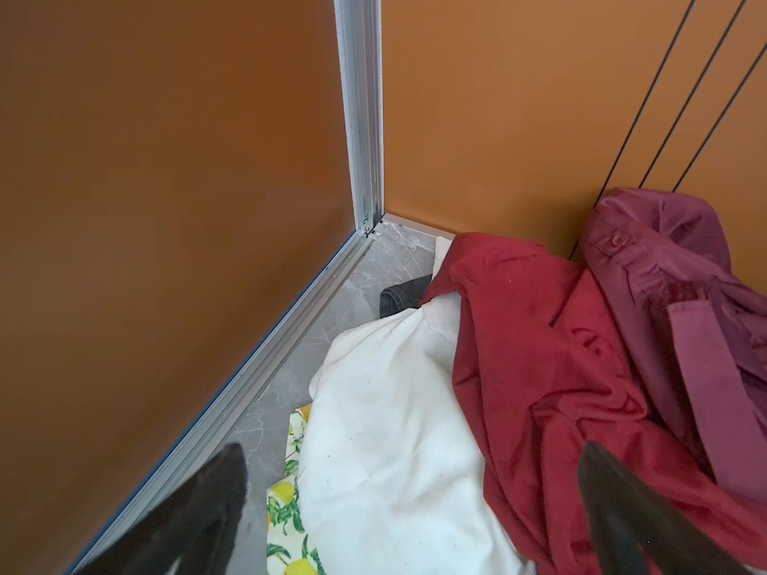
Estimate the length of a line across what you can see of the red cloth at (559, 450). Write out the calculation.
Actual size ≈ 13.7 cm
Opposite edges: (489, 505), (640, 389)
Apparent size = √((640 − 489)² + (505 − 389)²) = 190 px
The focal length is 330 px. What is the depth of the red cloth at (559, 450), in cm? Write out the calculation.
Distance = focal length × actual size / apparent size = 330 × 13.7 / 190 = 23.8 cm
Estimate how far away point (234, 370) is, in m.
0.413
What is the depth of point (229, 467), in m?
0.084
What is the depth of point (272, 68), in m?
0.337
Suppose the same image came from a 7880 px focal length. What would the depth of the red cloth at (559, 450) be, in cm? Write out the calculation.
Distance = focal length × actual size / apparent size = 7880 × 13.7 / 190 = 568.2 cm
